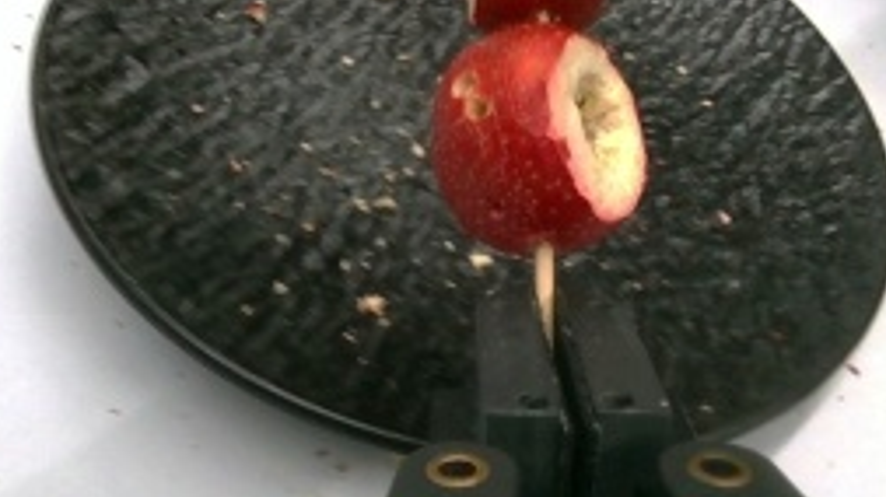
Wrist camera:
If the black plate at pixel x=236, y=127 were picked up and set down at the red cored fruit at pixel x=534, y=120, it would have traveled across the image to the right.
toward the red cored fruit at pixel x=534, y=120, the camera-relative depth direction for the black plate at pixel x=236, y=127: closer
